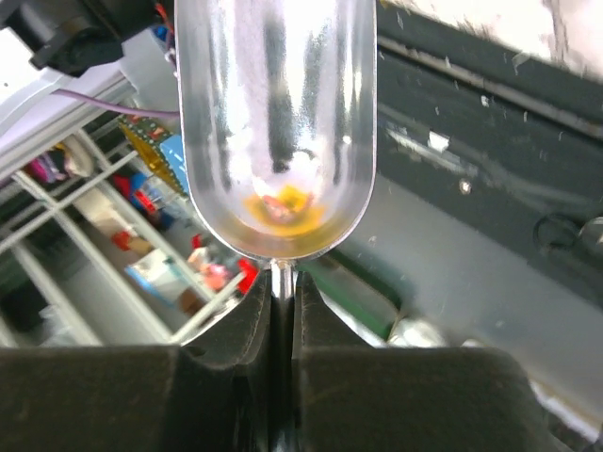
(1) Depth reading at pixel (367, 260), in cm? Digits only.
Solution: 53.2
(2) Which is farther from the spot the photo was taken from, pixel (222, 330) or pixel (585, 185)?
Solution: pixel (585, 185)
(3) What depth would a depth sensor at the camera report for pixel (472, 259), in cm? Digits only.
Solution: 35.7
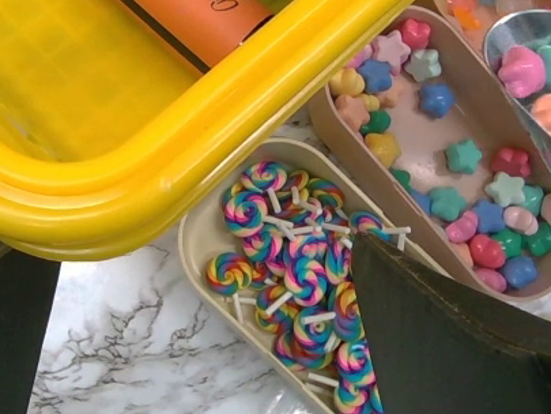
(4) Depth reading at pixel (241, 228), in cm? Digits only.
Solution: 30.4
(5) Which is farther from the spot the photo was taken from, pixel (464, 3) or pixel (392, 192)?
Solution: pixel (464, 3)
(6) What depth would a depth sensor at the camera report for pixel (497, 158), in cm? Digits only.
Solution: 36.0
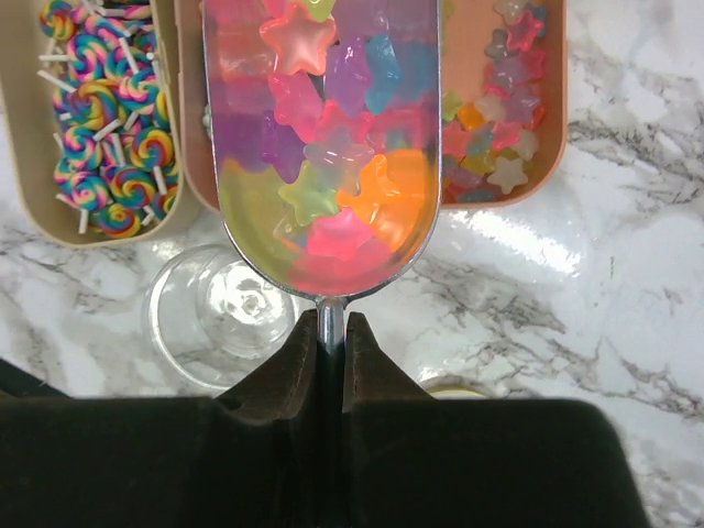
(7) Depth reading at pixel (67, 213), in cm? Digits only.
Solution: 26.7
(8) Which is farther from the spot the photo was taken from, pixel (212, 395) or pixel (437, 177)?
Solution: pixel (212, 395)
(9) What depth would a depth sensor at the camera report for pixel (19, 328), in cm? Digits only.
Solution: 30.6
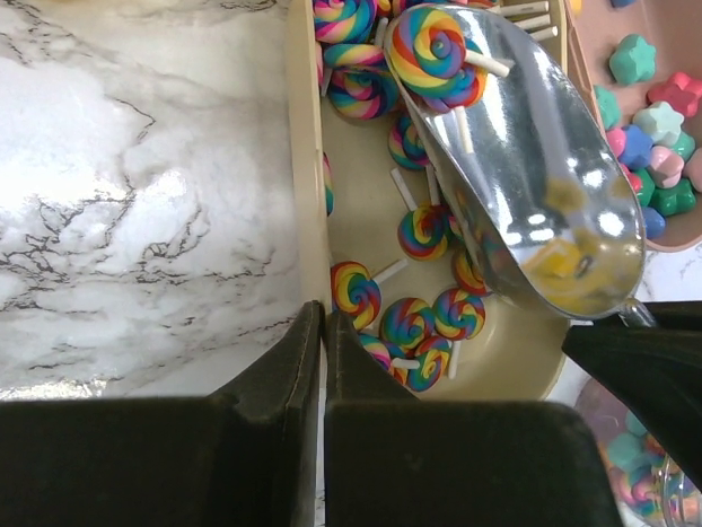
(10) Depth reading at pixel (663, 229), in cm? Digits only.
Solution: 21.2
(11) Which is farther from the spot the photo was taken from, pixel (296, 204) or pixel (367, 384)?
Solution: pixel (296, 204)
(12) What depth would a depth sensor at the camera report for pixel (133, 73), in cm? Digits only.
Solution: 15.8
